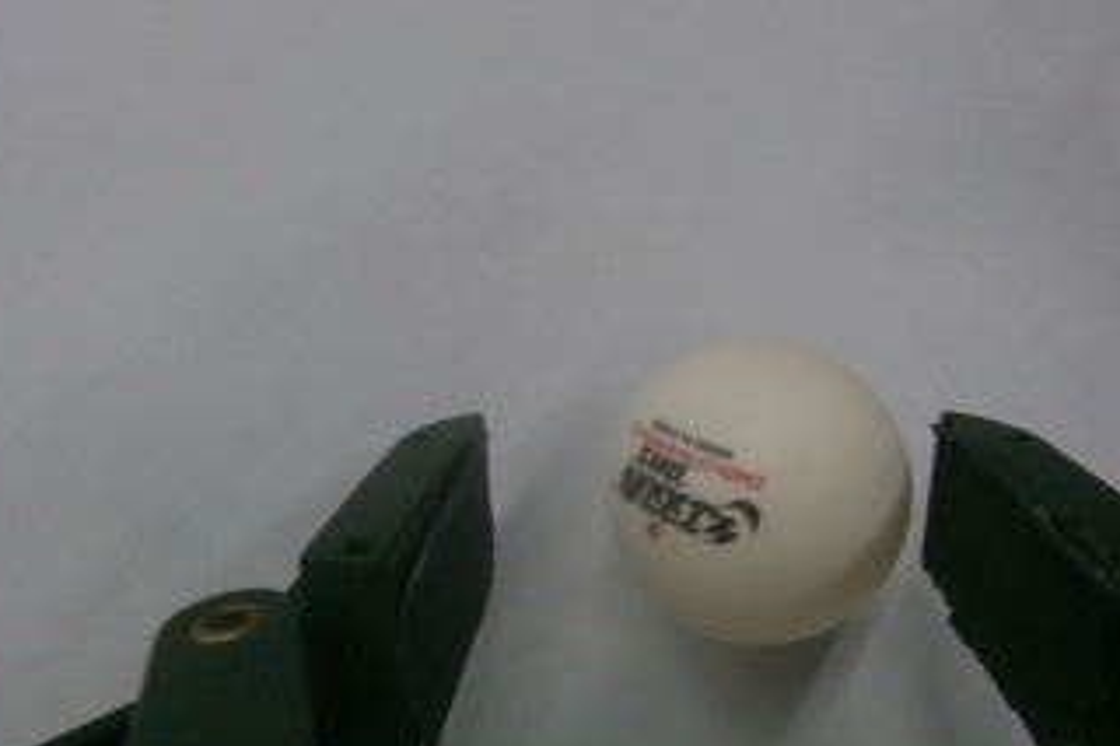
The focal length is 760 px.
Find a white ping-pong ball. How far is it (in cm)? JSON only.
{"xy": [764, 492], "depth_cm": 8.4}
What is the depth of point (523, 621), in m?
0.110
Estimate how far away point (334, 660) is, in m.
0.065
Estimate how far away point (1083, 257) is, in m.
0.167
